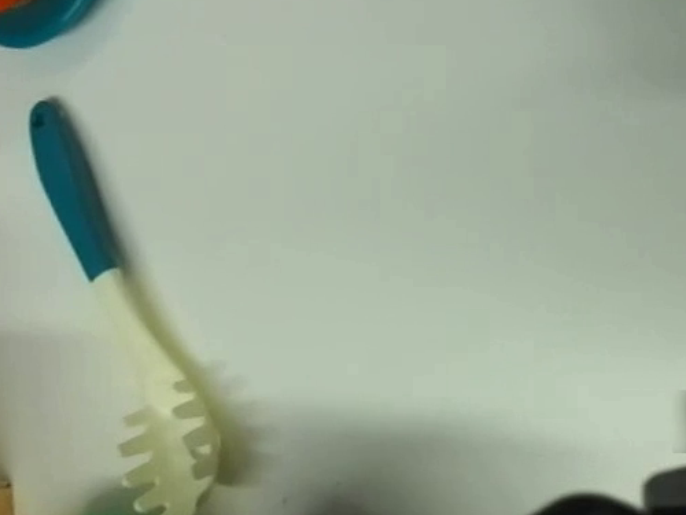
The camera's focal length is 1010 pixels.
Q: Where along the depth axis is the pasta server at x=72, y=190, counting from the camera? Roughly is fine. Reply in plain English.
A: In this image, the depth of the pasta server at x=72, y=190 is roughly 396 millimeters.
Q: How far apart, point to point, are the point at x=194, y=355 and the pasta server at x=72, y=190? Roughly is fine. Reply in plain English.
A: The estimated distance from the pasta server at x=72, y=190 to the point at x=194, y=355 is 75 millimeters.
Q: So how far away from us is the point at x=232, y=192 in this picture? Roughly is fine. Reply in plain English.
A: The camera sees the point at x=232, y=192 at a depth of 365 millimeters.
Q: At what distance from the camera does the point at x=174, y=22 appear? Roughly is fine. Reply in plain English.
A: Judging by eye, the point at x=174, y=22 is 376 millimeters from the camera.
